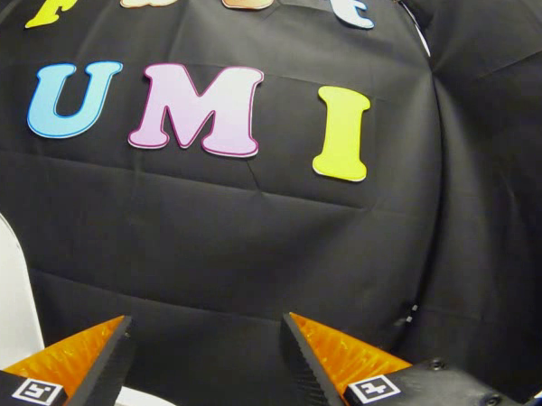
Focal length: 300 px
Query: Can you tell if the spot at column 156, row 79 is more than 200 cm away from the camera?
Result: No.
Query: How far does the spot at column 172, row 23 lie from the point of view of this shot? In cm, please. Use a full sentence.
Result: The estimated depth of the spot at column 172, row 23 from the camera is 84.6 cm.
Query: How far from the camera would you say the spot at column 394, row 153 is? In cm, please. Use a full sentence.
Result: The photo places the spot at column 394, row 153 at a depth of 87.8 cm.
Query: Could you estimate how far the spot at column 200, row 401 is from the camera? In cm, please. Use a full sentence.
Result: The camera sees the spot at column 200, row 401 at a depth of 67.1 cm.
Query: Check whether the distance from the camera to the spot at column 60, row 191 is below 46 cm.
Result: No.
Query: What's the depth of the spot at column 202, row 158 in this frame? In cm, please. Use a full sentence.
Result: The camera depth at the spot at column 202, row 158 is 77.7 cm.
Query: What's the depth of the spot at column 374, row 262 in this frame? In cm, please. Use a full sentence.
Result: The range from the camera to the spot at column 374, row 262 is 81.4 cm.
